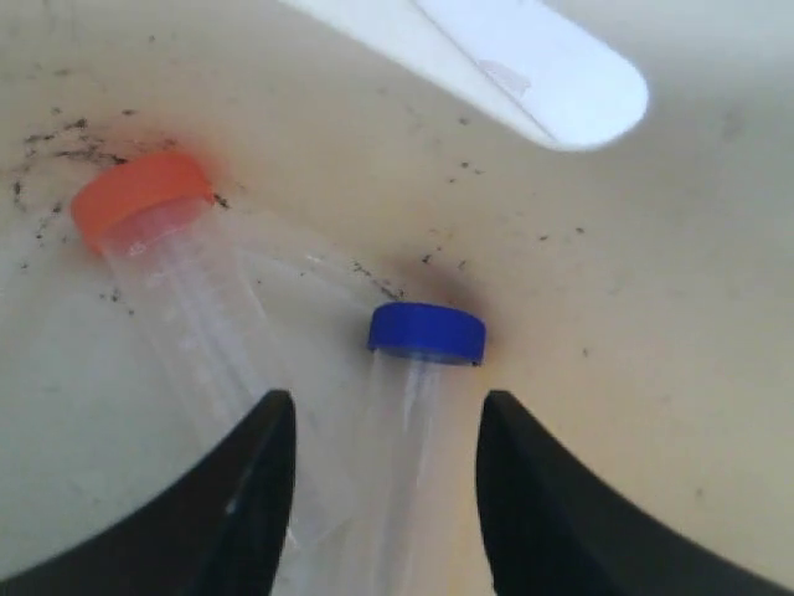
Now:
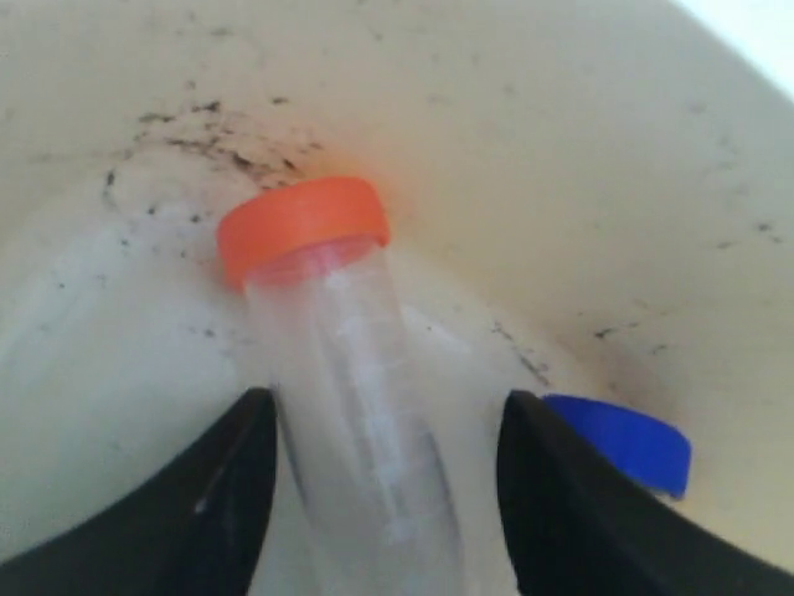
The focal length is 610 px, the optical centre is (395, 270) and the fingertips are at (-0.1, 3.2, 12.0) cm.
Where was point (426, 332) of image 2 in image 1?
[300, 278]
